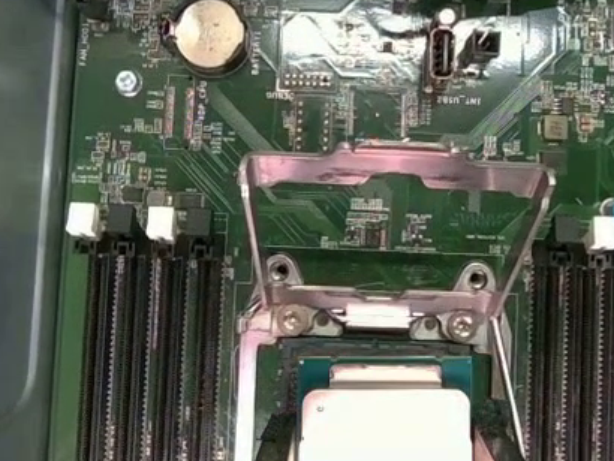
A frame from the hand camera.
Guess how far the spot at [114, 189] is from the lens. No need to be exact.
Close to 0.17 m.

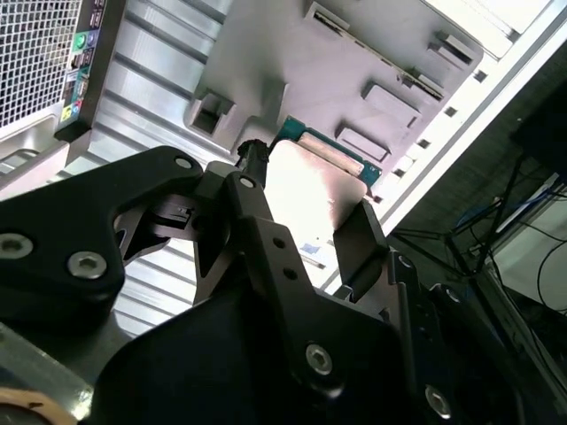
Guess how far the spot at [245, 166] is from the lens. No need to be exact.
Close to 0.13 m.

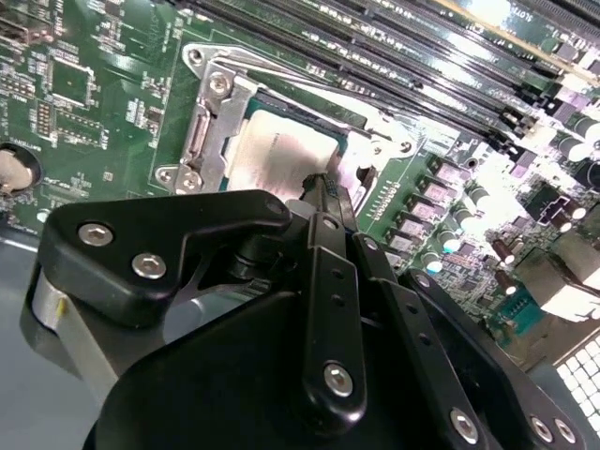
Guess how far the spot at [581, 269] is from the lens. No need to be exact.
Close to 0.17 m.

